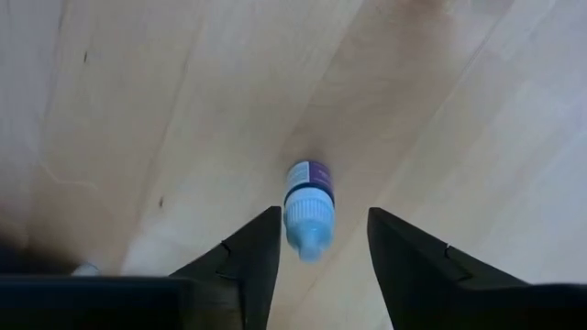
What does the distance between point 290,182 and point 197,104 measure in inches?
1.90

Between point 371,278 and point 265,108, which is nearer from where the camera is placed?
point 265,108

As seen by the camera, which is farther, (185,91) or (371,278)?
(371,278)

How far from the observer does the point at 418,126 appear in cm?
12.0

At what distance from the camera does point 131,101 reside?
0.118 meters

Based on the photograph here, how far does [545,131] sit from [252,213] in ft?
0.419

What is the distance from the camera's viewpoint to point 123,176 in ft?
0.430

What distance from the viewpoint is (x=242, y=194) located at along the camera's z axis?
0.134m

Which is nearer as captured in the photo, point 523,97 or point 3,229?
point 523,97

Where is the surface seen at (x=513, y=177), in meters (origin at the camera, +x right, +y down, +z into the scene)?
(0.094, 0.004, 0.128)

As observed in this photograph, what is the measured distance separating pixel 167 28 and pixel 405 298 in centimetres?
11.7

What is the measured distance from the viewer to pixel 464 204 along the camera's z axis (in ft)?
0.438

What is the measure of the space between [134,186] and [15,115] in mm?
54

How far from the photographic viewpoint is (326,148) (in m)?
0.124

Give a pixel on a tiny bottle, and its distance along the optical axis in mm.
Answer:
(309, 206), 99 mm

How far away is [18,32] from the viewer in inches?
4.26

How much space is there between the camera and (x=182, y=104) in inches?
4.64

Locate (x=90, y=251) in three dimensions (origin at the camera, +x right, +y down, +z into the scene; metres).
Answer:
(-0.104, 0.042, 0.149)
